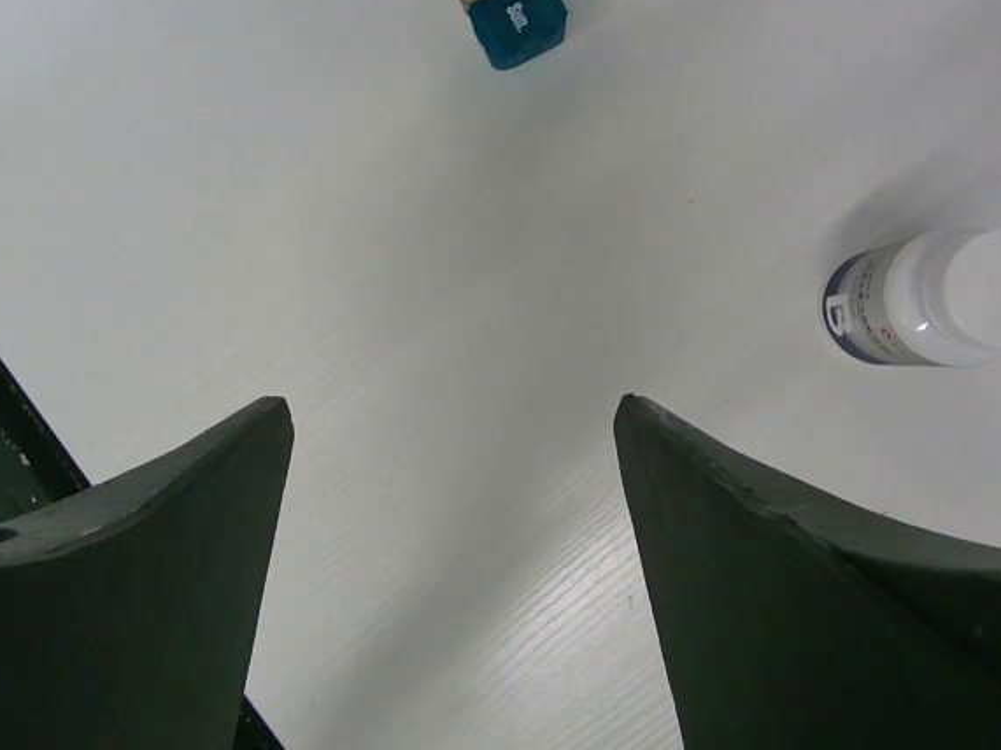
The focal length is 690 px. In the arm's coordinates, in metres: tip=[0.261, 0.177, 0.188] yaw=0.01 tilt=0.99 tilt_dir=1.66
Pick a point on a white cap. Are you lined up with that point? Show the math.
White cap: at (977, 284)
Spot straight below the gripper: (498, 403)
Gap right in the picture ≈ 0.158 m
Gap up in the picture ≈ 0.038 m
Picture right, in the arm's axes = (cos(yaw), sin(yaw)) = (cos(0.01), sin(0.01)) = (1.000, 0.010)
Picture up, in the arm's axes = (-sin(yaw), cos(yaw)) = (-0.010, 1.000)
Move = gap right * picture right + gap up * picture up = 0.158 * (1.000, 0.010) + 0.038 * (-0.010, 1.000) = (0.158, 0.040) m
Goal = tip + move = (0.261, 0.177) + (0.158, 0.040) = (0.419, 0.217) m
Distance to move = sqrt(0.158^2 + 0.040^2) = 0.163 m
Lined up (within 0.02 m)? 0.163 >= 0.02, so no
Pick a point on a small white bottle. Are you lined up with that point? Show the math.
Small white bottle: at (926, 298)
Spot straight below the gripper: (498, 403)
Gap right in the picture ≈ 0.148 m
Gap up in the picture ≈ 0.036 m
Picture right, in the arm's axes = (cos(yaw), sin(yaw)) = (cos(0.01), sin(0.01)) = (1.000, 0.010)
Picture up, in the arm's axes = (-sin(yaw), cos(yaw)) = (-0.010, 1.000)
Move = gap right * picture right + gap up * picture up = 0.148 * (1.000, 0.010) + 0.036 * (-0.010, 1.000) = (0.148, 0.037) m
Goal = tip + move = (0.261, 0.177) + (0.148, 0.037) = (0.409, 0.214) m
Distance to move = sqrt(0.148^2 + 0.037^2) = 0.153 m
Lined up (within 0.02 m)? 0.153 >= 0.02, so no
